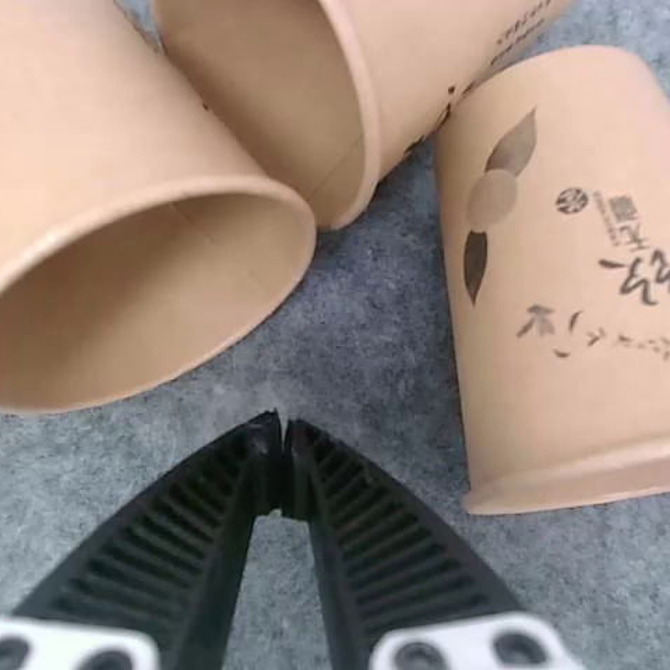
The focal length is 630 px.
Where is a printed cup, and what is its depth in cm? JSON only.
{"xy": [579, 279], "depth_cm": 10.9}
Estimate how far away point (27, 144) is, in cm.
10.2
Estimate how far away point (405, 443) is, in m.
0.158
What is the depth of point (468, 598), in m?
0.083
